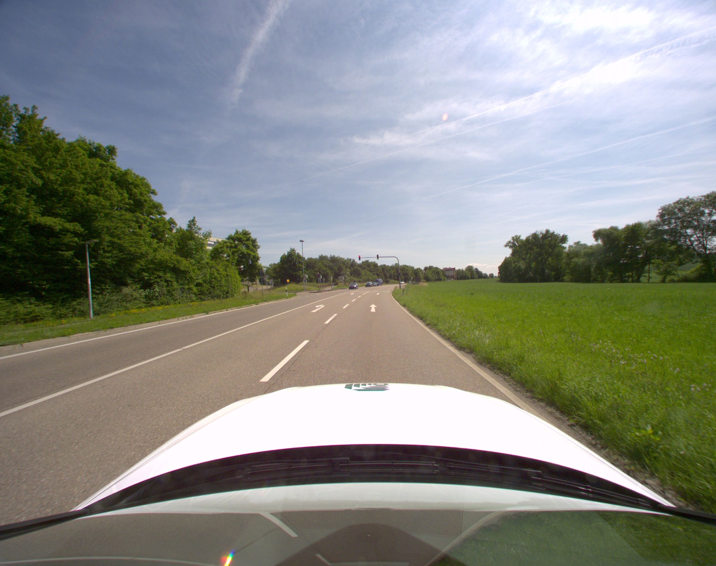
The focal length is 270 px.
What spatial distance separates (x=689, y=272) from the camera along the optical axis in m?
61.7

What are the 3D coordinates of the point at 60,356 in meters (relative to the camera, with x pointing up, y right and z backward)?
(-1.67, -6.86, -6.07)

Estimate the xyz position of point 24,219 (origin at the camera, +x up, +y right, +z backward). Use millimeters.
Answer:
(2915, -16150, -12801)

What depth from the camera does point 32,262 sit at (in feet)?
41.9

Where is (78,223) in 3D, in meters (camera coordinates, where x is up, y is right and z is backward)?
(3.30, -16.47, -15.50)

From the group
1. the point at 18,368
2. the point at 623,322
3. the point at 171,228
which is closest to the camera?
the point at 18,368

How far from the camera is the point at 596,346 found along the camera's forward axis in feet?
17.9

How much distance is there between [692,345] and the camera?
510cm

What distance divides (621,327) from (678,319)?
1962 mm

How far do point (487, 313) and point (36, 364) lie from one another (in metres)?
13.3

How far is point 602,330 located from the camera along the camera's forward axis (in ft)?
22.2

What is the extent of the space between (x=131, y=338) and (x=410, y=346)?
27.4 feet

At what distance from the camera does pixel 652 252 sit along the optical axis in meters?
76.3

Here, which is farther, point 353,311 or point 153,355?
point 353,311

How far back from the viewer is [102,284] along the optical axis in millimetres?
16335

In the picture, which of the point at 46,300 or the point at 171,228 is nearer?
the point at 46,300

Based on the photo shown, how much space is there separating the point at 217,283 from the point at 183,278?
14.2ft

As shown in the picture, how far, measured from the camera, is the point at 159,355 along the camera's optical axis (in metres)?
5.93

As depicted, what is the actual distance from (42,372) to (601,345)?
1066 centimetres

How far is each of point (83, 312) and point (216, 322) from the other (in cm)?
1047

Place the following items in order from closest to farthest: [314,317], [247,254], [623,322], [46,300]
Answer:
[623,322], [314,317], [46,300], [247,254]

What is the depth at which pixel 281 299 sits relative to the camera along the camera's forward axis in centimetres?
2582

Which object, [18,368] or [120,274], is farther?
[120,274]
